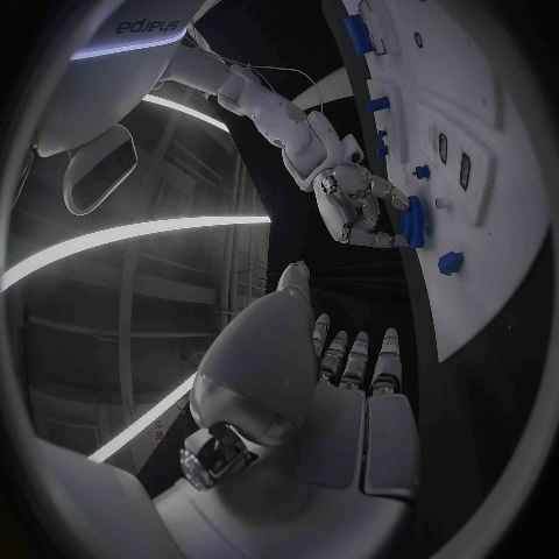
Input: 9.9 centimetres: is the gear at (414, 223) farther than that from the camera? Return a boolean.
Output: True
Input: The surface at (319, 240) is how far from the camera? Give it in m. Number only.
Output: 1.291
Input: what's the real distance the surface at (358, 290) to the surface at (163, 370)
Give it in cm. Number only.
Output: 265.8
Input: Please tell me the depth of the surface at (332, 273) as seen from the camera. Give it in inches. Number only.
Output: 44.5
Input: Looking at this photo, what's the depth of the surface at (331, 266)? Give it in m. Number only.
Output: 1.173
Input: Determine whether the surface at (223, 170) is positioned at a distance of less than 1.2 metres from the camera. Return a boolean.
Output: False
